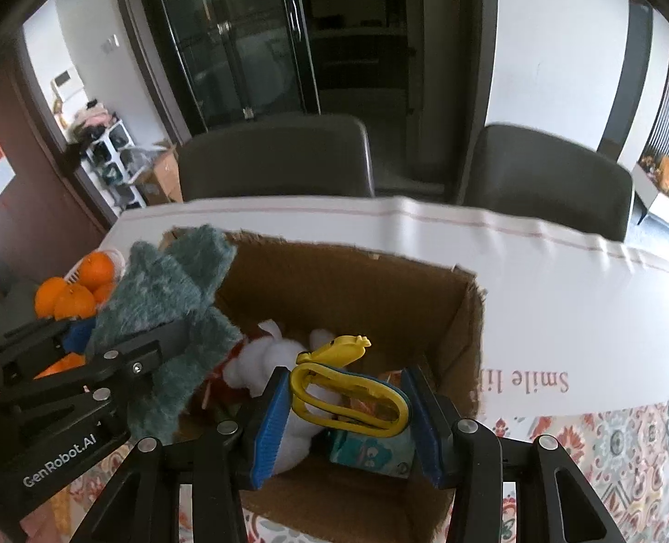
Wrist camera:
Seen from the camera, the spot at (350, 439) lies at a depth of 7.7 inches.
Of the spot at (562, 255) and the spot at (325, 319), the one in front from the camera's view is the spot at (325, 319).
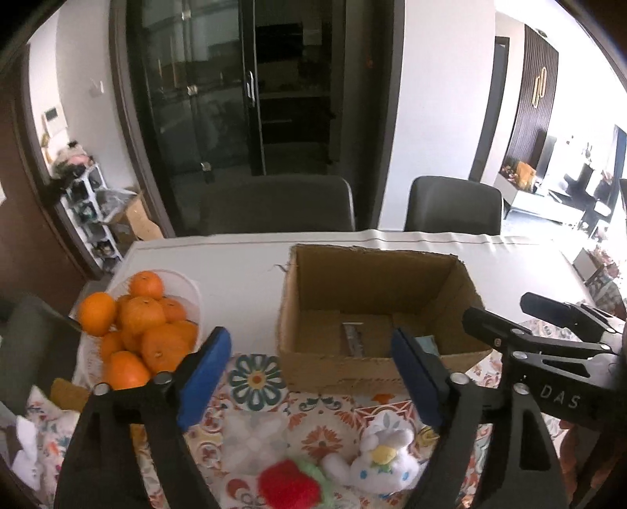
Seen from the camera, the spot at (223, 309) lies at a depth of 16.4 inches.
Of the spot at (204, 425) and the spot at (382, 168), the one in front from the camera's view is the spot at (204, 425).
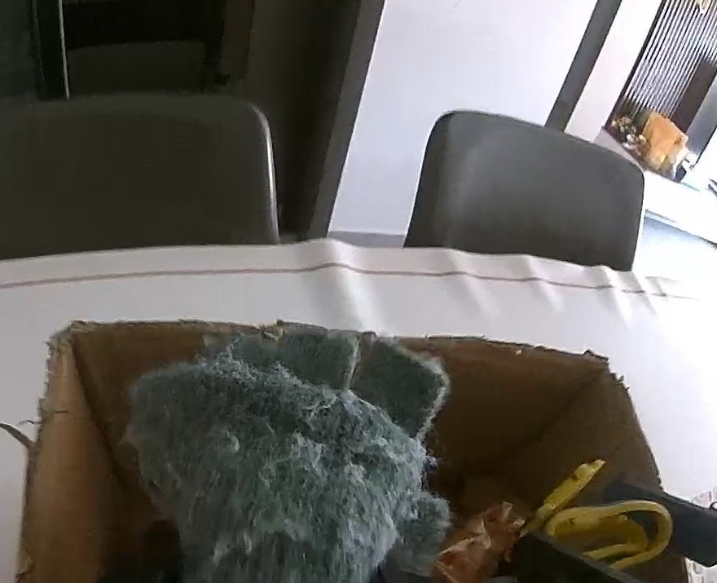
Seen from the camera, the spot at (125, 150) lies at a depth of 14.5 inches.
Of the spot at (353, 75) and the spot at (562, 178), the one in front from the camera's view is the spot at (562, 178).
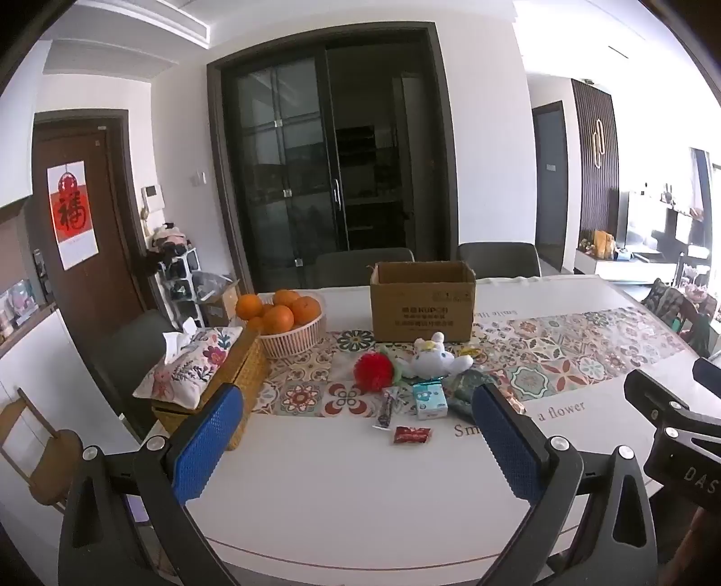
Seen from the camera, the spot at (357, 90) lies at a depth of 63.0 inches.
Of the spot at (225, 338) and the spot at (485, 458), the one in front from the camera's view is the spot at (485, 458).
